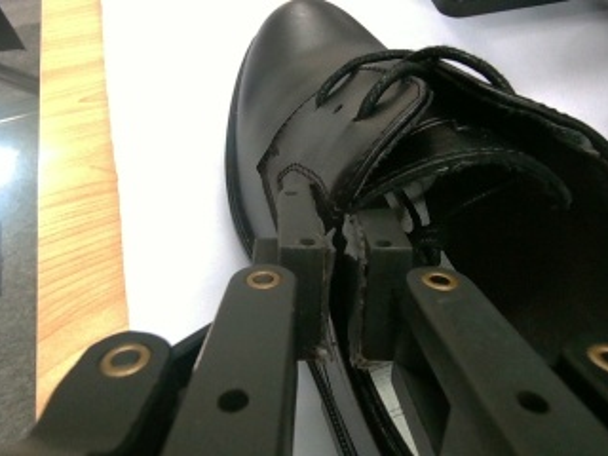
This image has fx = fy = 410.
Give me the range from the camera to the point at column 358, row 132. (Unit: cm) Digits only.
11.3
Are the camera and the point at column 502, row 21 separated by more than 63 cm? (yes/no)
no
Check which of the point at column 472, row 99 and the point at column 225, row 29 is farther from the camera.
point at column 225, row 29
What distance is the point at column 94, row 141 from the camera at in cm? Digits only.
26.2
Find the distance between the point at column 97, row 202 and the camera. (Unit: cm) Digits only.
23.9
How far off is the point at column 548, row 42 from whoever took this picture in cm? Digits only.
26.6
